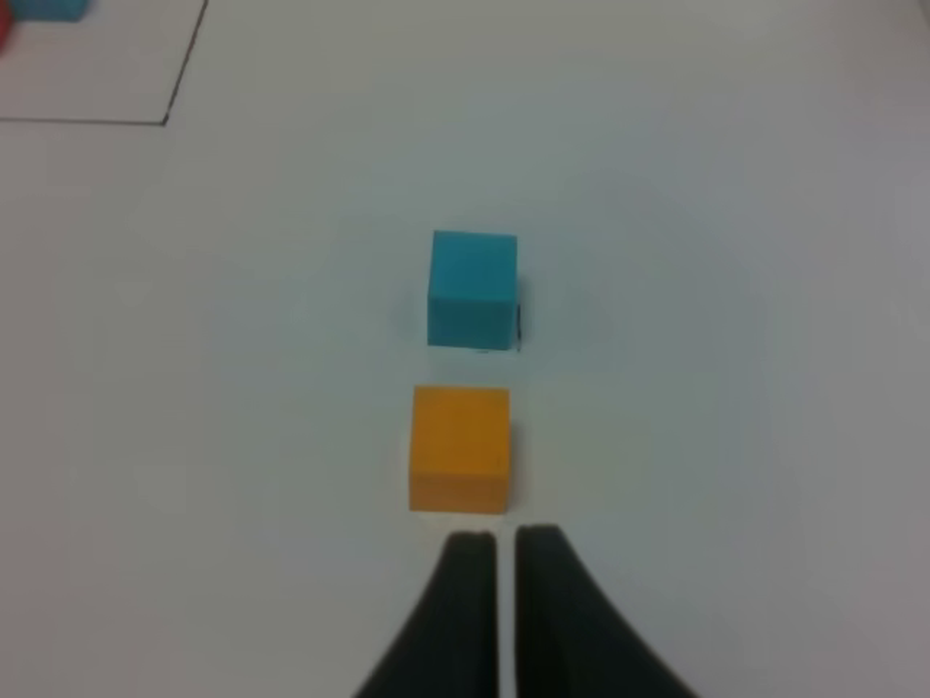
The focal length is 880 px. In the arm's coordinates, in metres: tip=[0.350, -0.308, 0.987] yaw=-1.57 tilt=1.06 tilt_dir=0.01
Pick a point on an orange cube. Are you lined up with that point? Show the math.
Orange cube: at (461, 447)
Where the gripper would land if lowered straight down: below the image
Error right in the image ≈ 0.000 m
Error up in the image ≈ 0.139 m
Image right, in the arm's axes = (cos(yaw), sin(yaw)) = (cos(-1.57), sin(-1.57)) = (0.001, -1.000)
Image up, in the arm's axes = (-sin(yaw), cos(yaw)) = (1.000, 0.001)
Move = error right × image right + error up × image up = 0.000 × (0.001, -1.000) + 0.139 × (1.000, 0.001) = (0.139, 0.000) m
New position = tip + move = (0.350, -0.308) + (0.139, 0.000) = (0.489, -0.308) m
Length of the move = √(0.139² + 0.000²) = 0.139 m
Lined up (within 0.02 m)? 0.139 ≥ 0.02, so no
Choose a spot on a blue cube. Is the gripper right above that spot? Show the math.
Blue cube: at (472, 288)
Where the gripper would land if lowered straight down: below the image
Error right in the image ≈ 0.007 m
Error up in the image ≈ 0.221 m
Image right, in the arm's axes = (cos(yaw), sin(yaw)) = (cos(-1.57), sin(-1.57)) = (0.001, -1.000)
Image up, in the arm's axes = (-sin(yaw), cos(yaw)) = (1.000, 0.001)
Move = error right × image right + error up × image up = 0.007 × (0.001, -1.000) + 0.221 × (1.000, 0.001) = (0.221, -0.007) m
New position = tip + move = (0.350, -0.308) + (0.221, -0.007) = (0.571, -0.315) m
Length of the move = √(0.221² + (-0.007)²) = 0.221 m
Lined up (within 0.02 m)? 0.221 ≥ 0.02, so no
